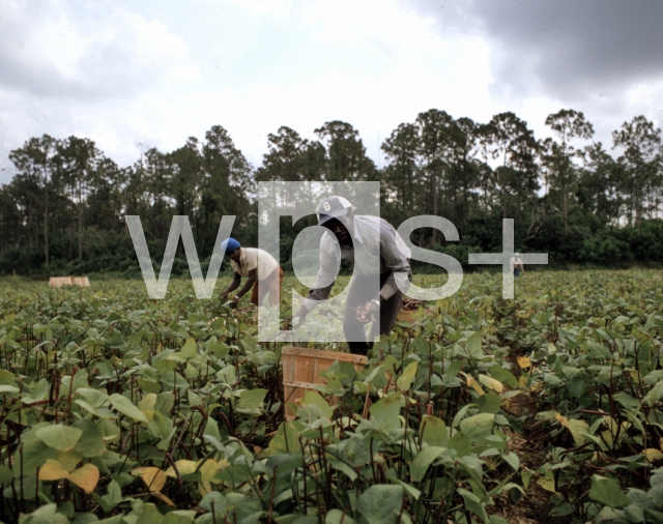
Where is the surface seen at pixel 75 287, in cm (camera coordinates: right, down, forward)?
(-698, 69, 1326)

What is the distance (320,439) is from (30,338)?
3.07m

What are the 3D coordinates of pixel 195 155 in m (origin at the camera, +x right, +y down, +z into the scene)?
(-11.91, -9.28, 42.56)

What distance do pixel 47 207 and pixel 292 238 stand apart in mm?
25367

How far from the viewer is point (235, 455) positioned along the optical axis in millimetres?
1311

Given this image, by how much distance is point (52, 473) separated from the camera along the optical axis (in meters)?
1.08

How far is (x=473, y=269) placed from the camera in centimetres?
3366

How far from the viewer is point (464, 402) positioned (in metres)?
2.14

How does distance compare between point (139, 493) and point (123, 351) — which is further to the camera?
point (123, 351)

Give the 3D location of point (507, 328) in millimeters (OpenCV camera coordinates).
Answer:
(2127, 810, 5898)

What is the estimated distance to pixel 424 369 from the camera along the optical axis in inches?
85.1

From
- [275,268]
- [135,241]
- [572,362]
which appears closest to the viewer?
[572,362]

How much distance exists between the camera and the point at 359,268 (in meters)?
4.08

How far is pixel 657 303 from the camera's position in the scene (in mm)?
5352

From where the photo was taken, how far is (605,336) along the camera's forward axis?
247 centimetres

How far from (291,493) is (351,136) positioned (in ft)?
134

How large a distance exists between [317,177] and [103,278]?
17929 millimetres

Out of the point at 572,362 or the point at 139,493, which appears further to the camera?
the point at 572,362

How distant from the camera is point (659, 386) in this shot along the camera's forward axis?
1798mm

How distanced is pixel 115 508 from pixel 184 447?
26 centimetres

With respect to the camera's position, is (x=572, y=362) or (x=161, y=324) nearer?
(x=572, y=362)

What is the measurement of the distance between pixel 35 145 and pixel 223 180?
747 inches

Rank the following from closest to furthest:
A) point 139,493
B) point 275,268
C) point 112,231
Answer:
point 139,493 < point 275,268 < point 112,231
